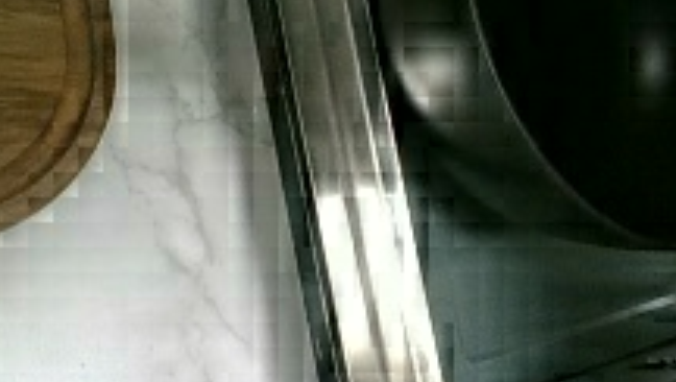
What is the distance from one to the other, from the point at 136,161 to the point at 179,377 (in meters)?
0.068

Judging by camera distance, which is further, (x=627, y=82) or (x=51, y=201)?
(x=627, y=82)

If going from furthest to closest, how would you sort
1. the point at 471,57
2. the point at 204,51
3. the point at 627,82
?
1. the point at 627,82
2. the point at 204,51
3. the point at 471,57

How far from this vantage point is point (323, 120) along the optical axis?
30.0 centimetres

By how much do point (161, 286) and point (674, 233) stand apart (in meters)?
0.165

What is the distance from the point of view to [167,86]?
0.309 m

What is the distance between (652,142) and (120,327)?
0.669ft

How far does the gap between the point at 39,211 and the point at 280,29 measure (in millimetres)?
92

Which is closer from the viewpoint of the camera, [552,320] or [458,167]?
[458,167]

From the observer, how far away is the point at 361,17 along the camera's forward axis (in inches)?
11.90

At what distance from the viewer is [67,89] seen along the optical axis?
27.2 cm

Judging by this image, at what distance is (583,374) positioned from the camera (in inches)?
14.31

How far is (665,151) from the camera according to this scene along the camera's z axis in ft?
1.183

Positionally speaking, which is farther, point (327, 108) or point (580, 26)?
point (580, 26)

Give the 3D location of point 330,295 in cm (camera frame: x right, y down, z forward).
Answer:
(-0.2, 3.2, 29.6)

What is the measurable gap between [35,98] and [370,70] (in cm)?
10.3

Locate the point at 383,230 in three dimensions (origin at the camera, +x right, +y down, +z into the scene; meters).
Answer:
(0.014, 0.012, 0.302)

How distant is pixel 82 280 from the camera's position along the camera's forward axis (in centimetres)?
28.1

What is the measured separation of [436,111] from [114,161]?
9.9 cm

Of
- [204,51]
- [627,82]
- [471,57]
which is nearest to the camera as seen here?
[471,57]

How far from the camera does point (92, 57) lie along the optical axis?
10.91 inches

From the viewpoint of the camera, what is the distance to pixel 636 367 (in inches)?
14.34

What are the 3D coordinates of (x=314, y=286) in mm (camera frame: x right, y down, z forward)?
(-7, 29, 295)
